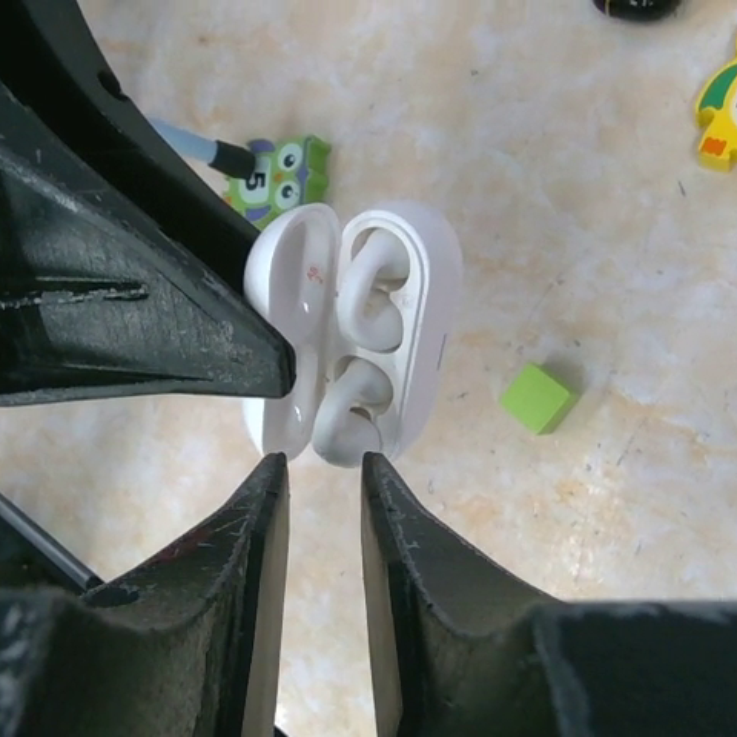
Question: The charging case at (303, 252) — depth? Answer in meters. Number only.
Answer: 0.138

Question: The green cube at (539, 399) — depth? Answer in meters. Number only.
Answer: 0.310

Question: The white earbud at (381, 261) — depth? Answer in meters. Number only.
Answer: 0.137

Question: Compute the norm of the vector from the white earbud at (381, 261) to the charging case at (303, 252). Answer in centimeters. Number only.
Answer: 1.6

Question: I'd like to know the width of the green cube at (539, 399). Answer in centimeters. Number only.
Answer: 2.7

